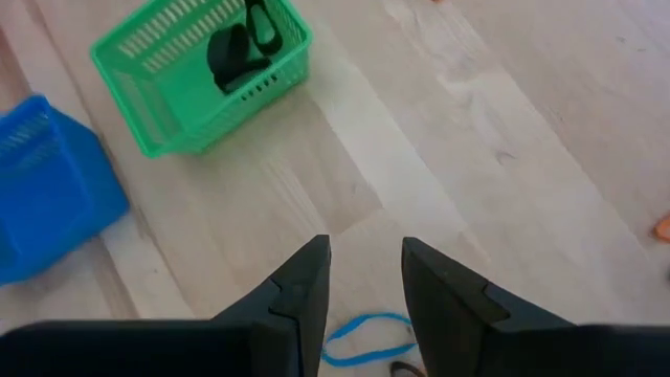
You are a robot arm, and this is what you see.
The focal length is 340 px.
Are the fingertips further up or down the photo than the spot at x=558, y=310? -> up
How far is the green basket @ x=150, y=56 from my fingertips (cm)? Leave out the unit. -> 28.9
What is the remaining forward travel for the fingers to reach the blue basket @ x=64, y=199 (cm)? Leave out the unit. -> 20.2
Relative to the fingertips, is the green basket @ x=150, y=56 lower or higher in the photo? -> higher
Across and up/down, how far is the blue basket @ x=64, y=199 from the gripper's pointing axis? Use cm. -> left 27.2, down 6.5
